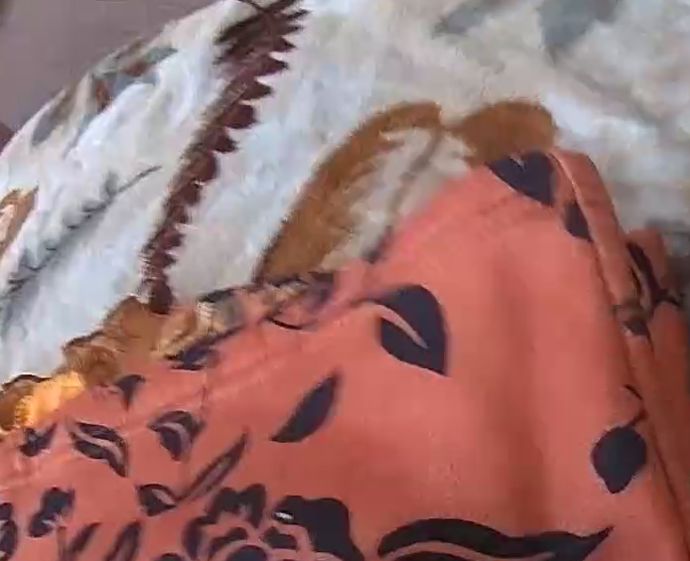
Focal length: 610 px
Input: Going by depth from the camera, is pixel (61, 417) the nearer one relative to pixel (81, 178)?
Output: yep
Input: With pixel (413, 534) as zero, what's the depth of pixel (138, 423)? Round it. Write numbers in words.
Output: eight centimetres
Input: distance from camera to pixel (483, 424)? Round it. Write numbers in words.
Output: thirteen centimetres
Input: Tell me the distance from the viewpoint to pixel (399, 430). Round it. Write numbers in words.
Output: fourteen centimetres
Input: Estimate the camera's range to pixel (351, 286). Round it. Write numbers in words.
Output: seventeen centimetres
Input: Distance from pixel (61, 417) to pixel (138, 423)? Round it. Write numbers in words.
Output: five centimetres
